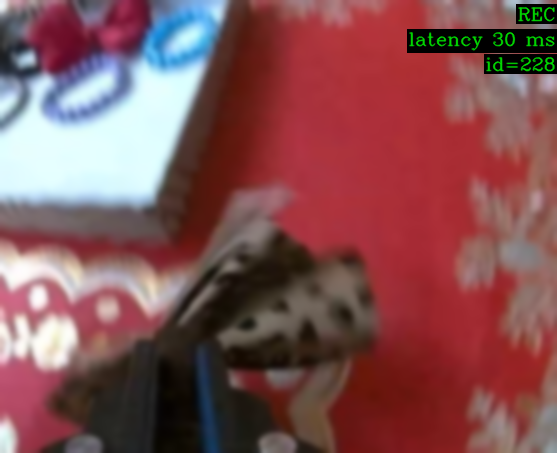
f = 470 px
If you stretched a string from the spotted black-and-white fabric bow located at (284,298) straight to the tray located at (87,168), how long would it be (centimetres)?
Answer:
18.7
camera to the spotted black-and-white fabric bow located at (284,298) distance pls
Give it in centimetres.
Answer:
13.9
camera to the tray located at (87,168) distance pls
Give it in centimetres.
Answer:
27.2
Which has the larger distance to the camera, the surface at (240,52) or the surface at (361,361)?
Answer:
surface at (240,52)
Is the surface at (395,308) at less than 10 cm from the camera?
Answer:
no
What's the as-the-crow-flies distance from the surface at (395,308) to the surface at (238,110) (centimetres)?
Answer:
15.3
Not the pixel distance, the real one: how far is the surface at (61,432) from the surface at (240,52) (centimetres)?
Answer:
26.6
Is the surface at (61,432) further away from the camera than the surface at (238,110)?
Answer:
no
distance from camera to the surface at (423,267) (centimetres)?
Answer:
20.8
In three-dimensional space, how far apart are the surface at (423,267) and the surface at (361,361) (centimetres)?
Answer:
5.2
